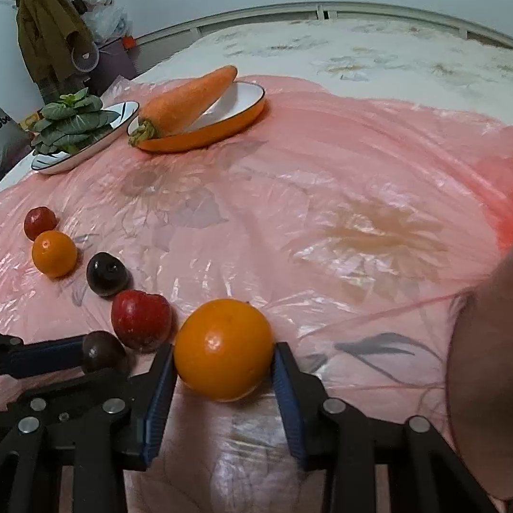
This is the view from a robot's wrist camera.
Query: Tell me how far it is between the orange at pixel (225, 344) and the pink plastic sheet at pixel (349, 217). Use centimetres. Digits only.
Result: 11.7
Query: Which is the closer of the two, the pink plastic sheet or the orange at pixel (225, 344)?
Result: orange
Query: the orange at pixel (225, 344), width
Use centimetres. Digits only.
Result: 3.6
